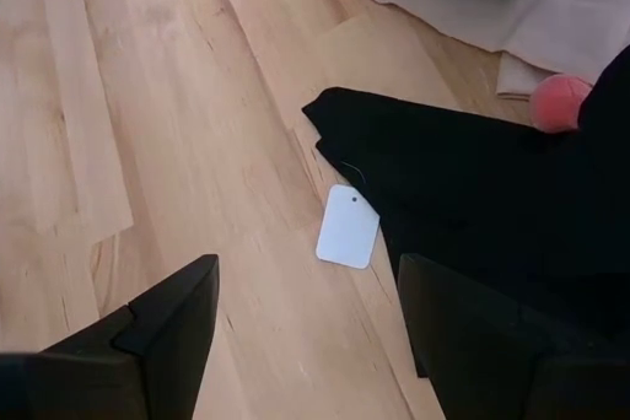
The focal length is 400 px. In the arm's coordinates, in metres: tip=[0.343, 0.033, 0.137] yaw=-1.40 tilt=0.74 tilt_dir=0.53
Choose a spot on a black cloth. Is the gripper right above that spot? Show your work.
Black cloth: pixel (527, 188)
Going straight down, the gripper lands at: (371, 309)
Error right in the image ≈ 0.096 m
Error up in the image ≈ 0.067 m
Image right, in the arm's axes = (cos(yaw), sin(yaw)) = (cos(-1.40), sin(-1.40)) = (0.170, -0.985)
Image up, in the arm's axes = (-sin(yaw), cos(yaw)) = (0.985, 0.170)
Move = error right * image right + error up * image up = 0.096 * (0.170, -0.985) + 0.067 * (0.985, 0.170) = (0.082, -0.083) m
Goal = tip + move = (0.343, 0.033) + (0.082, -0.083) = (0.425, -0.050) m
Length of the move = sqrt(0.082^2 + (-0.083)^2) = 0.117 m
Lined up (within 0.02 m)? 0.117 >= 0.02, so no
